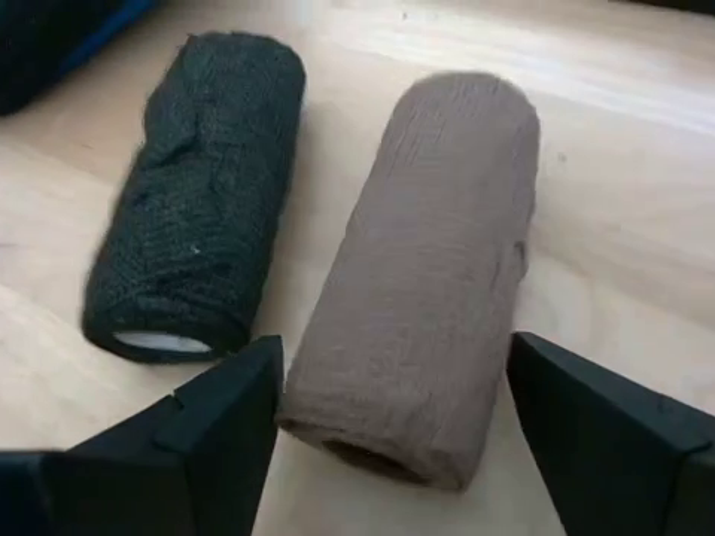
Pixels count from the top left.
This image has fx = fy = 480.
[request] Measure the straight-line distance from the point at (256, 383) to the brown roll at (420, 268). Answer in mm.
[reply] Just about 36 mm.
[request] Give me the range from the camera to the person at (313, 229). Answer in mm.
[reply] I don't see a person.
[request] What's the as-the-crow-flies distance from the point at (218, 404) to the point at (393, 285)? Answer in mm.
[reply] They're about 38 mm apart.
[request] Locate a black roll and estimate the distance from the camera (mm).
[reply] (200, 194), 116 mm
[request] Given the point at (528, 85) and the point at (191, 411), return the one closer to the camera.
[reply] The point at (191, 411).
